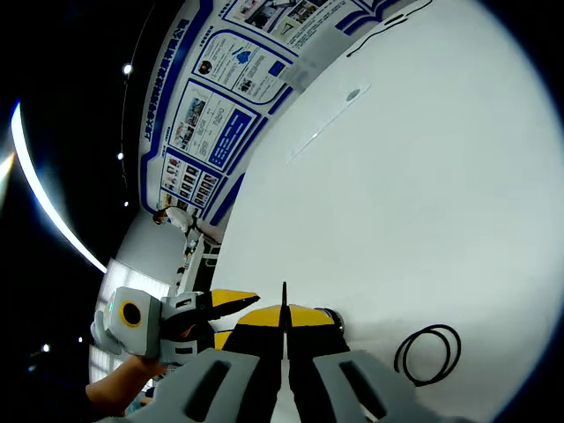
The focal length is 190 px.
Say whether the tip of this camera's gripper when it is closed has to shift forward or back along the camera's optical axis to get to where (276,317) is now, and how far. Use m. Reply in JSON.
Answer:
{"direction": "back", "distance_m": 0.040}

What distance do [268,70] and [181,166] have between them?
6.684ft

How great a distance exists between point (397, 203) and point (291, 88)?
6.823 ft

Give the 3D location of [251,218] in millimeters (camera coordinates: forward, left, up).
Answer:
(527, 98, 0)

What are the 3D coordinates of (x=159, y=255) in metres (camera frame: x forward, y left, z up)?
(3.410, 2.815, -0.803)

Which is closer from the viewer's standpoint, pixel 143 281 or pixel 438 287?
pixel 438 287

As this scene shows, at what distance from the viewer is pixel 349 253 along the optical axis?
184 millimetres

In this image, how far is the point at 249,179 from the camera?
811 millimetres

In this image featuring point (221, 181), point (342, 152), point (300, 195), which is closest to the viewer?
point (342, 152)

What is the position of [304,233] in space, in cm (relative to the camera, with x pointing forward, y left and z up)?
(27.1, -2.7, -2.2)

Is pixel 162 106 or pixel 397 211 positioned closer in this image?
pixel 397 211

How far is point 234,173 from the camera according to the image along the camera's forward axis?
2.738m

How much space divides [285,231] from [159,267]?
4184 mm

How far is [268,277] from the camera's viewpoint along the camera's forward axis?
0.305 m

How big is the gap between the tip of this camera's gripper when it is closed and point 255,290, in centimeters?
22.0

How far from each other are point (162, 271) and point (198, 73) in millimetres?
3751

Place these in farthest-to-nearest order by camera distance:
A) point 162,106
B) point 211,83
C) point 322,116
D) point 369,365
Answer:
1. point 162,106
2. point 211,83
3. point 322,116
4. point 369,365

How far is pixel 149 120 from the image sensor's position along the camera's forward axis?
189.4 cm

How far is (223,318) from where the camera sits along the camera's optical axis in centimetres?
40.1

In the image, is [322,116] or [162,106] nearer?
[322,116]

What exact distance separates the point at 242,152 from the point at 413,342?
2.648 meters

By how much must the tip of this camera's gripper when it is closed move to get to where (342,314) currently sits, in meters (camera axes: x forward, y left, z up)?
(0.029, -0.049, -0.028)

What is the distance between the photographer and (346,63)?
476 millimetres

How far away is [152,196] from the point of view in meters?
3.229

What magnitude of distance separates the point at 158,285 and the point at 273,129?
3.959 m

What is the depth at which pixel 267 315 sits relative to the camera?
88 millimetres

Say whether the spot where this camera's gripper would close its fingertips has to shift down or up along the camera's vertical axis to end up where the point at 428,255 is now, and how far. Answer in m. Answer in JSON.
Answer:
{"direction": "up", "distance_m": 0.034}
